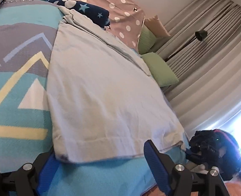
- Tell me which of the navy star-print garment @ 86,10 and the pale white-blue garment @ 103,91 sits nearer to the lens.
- The pale white-blue garment
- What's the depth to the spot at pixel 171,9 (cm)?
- 157.8 cm
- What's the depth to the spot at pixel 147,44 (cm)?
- 167.1 cm
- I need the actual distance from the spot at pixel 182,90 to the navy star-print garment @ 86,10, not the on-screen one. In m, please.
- 1.398 m
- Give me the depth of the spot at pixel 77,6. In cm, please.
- 51.2 cm
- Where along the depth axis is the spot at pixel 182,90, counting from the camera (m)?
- 1.505 m
